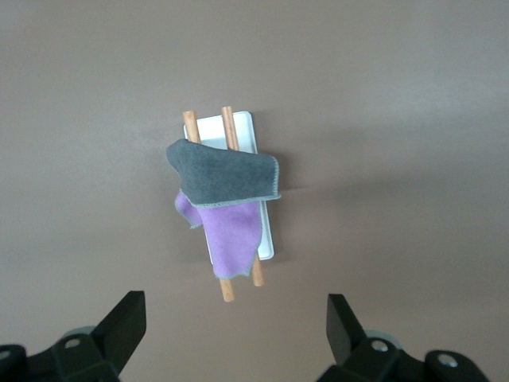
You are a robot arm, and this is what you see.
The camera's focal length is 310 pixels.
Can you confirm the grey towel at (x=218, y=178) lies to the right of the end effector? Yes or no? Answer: No
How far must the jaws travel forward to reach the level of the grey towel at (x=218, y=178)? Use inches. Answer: 8.3 in
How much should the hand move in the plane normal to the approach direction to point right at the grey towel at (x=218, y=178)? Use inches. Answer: Left 1.4 in / up 2.5 in
